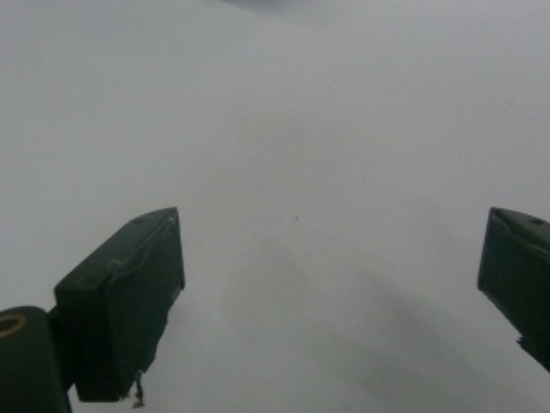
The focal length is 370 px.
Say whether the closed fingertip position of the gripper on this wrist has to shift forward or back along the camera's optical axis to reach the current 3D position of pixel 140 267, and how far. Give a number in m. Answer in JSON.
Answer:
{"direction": "back", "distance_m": 0.038}

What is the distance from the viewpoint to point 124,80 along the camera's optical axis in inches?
6.80

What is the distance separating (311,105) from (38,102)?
11.7 cm

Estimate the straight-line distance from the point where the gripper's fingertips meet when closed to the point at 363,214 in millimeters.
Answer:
34

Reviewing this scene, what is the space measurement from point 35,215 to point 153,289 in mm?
86

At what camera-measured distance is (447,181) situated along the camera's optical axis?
149mm

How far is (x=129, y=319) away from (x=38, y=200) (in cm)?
9.6

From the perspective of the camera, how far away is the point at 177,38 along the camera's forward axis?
188 mm

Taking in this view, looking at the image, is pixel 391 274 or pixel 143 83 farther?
pixel 143 83

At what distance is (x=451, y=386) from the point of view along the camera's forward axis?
0.11m

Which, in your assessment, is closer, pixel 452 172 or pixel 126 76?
pixel 452 172

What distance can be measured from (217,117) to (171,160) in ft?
0.09

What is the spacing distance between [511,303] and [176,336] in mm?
94

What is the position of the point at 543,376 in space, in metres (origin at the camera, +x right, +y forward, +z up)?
(0.086, 0.114, -0.054)

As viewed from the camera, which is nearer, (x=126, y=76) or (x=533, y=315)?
(x=533, y=315)

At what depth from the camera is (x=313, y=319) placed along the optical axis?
12.2 centimetres

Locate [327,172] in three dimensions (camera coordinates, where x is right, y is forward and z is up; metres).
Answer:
(0.021, 0.149, 0.013)

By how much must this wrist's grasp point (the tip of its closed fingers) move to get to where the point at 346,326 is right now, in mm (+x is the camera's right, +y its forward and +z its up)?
(7, 9, -33)

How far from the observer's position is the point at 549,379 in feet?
0.37

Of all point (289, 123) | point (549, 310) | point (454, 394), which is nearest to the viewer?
point (549, 310)

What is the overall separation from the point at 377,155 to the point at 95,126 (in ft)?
0.39

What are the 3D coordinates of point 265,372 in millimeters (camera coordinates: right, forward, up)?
(-3, 114, -51)

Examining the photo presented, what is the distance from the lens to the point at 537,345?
0.07m

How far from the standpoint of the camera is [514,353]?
0.383ft

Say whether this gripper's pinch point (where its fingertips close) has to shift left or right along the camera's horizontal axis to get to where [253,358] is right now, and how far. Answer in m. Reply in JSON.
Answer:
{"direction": "left", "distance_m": 0.022}

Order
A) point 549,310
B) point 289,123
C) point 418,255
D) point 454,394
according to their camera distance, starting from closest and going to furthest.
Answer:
point 549,310
point 454,394
point 418,255
point 289,123

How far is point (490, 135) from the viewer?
162 millimetres
